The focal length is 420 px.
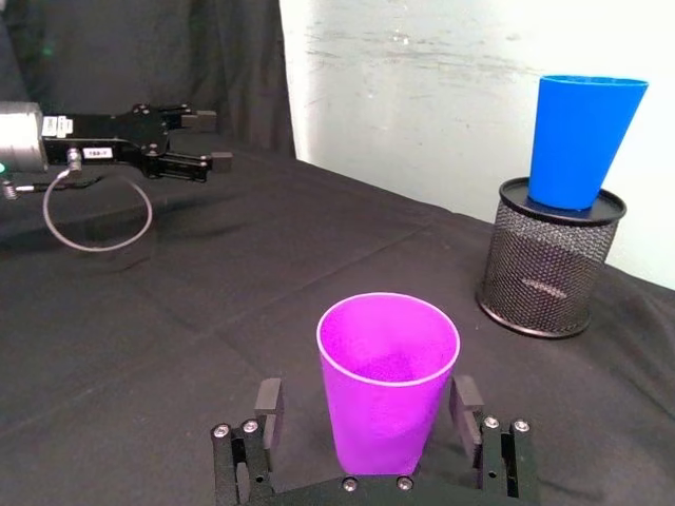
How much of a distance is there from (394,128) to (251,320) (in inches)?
27.07

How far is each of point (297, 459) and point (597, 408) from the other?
0.600 feet

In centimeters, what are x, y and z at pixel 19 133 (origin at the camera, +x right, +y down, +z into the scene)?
(-24.8, -9.4, 32.2)

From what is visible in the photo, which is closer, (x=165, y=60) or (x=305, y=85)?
(x=165, y=60)

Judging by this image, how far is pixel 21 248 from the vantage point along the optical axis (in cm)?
41.6

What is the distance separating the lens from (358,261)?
0.407m

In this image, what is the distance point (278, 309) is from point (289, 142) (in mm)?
773

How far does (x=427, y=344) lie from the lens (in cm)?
20.8

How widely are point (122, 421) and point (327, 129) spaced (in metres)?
0.911

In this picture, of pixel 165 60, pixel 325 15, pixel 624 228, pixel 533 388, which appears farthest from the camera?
pixel 325 15

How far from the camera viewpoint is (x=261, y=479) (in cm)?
12.2

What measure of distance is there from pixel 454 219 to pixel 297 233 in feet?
0.610

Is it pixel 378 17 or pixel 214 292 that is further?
pixel 378 17

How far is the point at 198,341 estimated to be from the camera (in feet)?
0.984

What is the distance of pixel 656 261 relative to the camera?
0.631 m

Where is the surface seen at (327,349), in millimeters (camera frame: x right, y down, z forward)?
(-4, 45, 196)

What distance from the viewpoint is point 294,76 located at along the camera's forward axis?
105.8cm

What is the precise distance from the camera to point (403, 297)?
0.208m

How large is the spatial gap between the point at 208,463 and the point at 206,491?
16 millimetres

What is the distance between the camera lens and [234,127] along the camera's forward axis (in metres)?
0.991

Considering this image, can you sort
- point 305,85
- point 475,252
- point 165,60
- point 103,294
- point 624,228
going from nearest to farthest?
point 103,294 < point 475,252 < point 624,228 < point 165,60 < point 305,85

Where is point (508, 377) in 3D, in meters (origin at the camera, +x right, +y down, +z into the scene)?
(0.114, 0.082, 0.273)

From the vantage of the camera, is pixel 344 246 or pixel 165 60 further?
pixel 165 60
